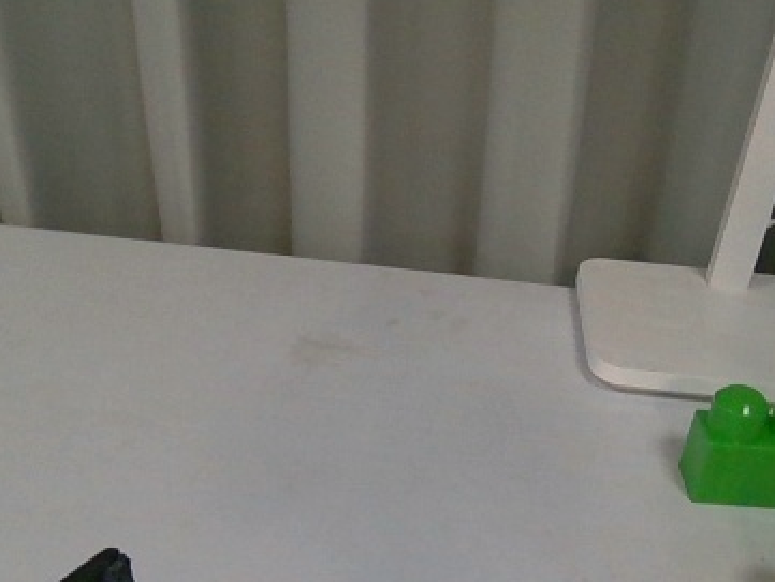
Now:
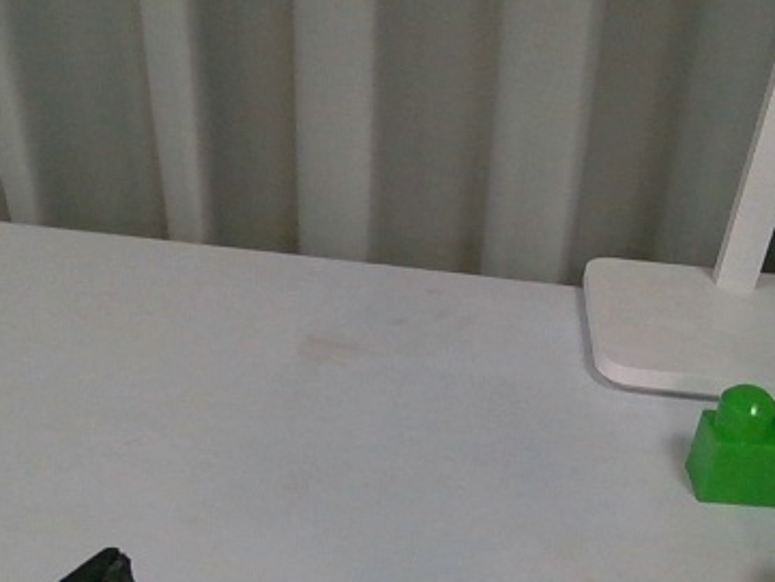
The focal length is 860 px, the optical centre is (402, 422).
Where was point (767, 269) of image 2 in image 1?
[760, 269]
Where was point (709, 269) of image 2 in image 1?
[702, 269]
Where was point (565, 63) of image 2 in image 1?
[558, 64]
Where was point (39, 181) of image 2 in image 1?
[32, 183]
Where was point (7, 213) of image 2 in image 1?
[0, 216]
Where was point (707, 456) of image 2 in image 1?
[700, 456]
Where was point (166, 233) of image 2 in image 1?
[159, 234]
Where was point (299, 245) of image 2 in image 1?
[293, 247]
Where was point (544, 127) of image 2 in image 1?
[537, 128]
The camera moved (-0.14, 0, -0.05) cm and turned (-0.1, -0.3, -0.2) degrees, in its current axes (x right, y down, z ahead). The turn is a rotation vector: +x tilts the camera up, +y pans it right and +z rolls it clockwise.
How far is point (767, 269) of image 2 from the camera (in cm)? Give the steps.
Match in image 1: (760, 269)
Lens distortion: small
Corrected for the turn = (760, 269) rotated by (0.1, 0.3, 0.2) degrees = (766, 268)
Shift in x = 766 − 767 = -1 px, too small to triangulate
Depth ≈ 68.0 cm
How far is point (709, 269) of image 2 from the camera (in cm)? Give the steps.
Match in image 1: (702, 269)
Lens distortion: small
Corrected for the turn = (702, 269) rotated by (0.1, 0.3, 0.2) degrees = (708, 268)
Shift in x = 708 − 709 = -1 px, too small to triangulate
Depth ≈ 64.2 cm
